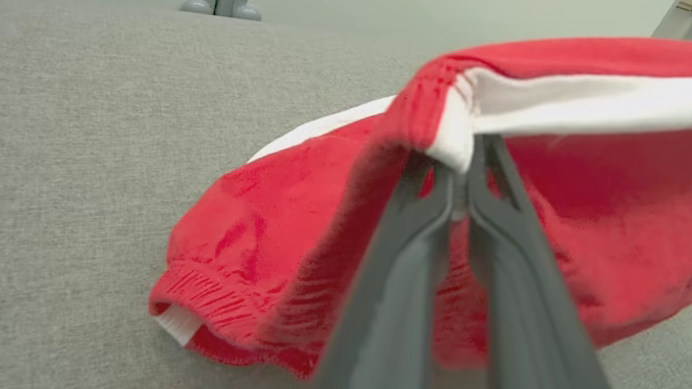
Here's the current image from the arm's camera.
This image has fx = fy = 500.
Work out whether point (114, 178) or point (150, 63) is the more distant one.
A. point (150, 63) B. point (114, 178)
A
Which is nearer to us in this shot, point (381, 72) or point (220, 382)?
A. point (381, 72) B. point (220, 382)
B
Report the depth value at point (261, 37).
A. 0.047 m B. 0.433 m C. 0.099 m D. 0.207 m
B
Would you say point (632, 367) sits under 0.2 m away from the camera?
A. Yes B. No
B
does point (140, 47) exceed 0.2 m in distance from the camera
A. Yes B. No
A
